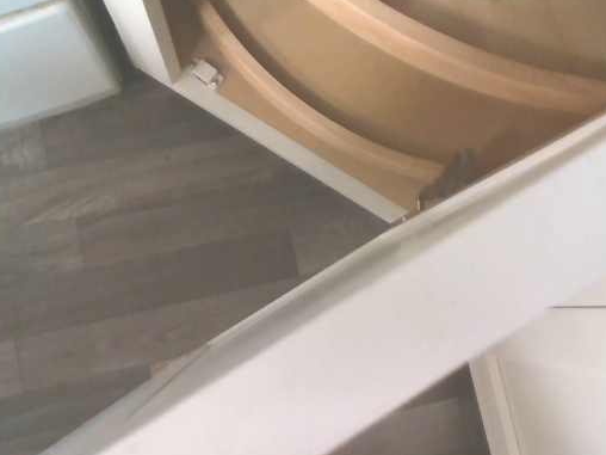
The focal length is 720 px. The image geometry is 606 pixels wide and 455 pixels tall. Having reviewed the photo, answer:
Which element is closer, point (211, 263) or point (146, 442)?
point (146, 442)

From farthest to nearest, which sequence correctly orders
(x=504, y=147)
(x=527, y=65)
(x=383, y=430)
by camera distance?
1. (x=383, y=430)
2. (x=504, y=147)
3. (x=527, y=65)

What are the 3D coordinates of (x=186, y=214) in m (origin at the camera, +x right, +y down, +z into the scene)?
(-0.145, -0.016, 0.907)

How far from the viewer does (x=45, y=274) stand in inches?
34.94

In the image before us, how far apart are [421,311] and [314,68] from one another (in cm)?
69.5

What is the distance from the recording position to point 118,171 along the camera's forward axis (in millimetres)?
904

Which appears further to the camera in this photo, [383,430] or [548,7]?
[383,430]

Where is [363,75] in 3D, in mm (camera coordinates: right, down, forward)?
(66, -167, 796)

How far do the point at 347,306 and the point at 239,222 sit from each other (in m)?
0.794

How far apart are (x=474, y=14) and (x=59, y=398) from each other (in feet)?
2.129

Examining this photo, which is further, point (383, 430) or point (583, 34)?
point (383, 430)

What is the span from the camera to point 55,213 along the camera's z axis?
2.935 ft

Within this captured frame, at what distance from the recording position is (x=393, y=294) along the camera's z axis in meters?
0.124

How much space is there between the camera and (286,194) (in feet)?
3.017

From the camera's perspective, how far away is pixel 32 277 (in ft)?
2.906

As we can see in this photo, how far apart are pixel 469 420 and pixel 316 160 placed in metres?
0.381

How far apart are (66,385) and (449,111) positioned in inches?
21.58

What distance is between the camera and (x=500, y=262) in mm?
126

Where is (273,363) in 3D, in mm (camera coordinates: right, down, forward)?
(-5, 23, 122)

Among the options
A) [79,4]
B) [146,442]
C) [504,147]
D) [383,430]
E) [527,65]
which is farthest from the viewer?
[383,430]

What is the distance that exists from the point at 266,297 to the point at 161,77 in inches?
11.53

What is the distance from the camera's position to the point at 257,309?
2.967ft

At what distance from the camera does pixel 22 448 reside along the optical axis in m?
0.862
